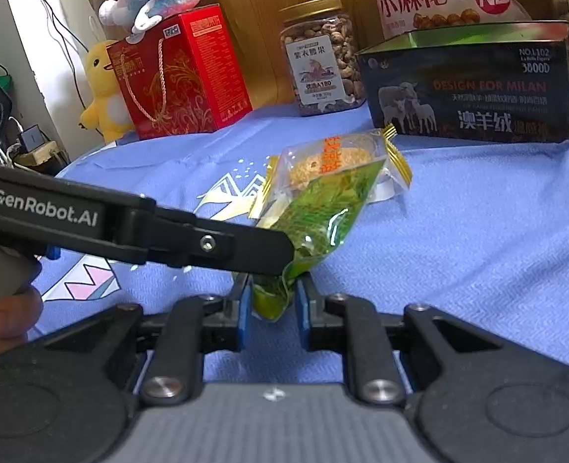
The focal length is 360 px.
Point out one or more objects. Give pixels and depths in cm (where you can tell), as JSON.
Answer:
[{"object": "red gift box", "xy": [178, 73], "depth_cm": 51.6}, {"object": "clear gold-printed mooncake packet", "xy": [331, 162]}, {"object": "open dark box", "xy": [470, 93], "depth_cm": 26.0}]

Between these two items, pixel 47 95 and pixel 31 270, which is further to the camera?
pixel 47 95

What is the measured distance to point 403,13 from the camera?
0.379 m

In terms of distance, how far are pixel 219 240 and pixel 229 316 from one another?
0.114 feet

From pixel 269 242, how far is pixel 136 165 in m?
0.429

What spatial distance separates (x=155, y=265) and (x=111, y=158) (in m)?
0.371

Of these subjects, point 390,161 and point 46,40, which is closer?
point 390,161

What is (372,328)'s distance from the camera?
8.2 centimetres

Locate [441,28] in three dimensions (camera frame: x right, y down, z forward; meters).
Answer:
(0.186, -0.230, 0.354)

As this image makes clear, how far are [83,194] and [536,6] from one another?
19.28 inches

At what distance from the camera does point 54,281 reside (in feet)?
0.927

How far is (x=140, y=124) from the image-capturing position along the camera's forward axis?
0.617 metres

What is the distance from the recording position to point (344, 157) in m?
0.248

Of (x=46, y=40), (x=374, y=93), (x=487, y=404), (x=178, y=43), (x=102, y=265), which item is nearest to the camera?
(x=487, y=404)

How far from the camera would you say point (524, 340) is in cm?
12.5

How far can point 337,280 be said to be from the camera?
195 millimetres

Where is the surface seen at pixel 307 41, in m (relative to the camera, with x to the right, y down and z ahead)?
(0.032, -0.244, 0.434)

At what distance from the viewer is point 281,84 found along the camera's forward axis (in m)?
0.591
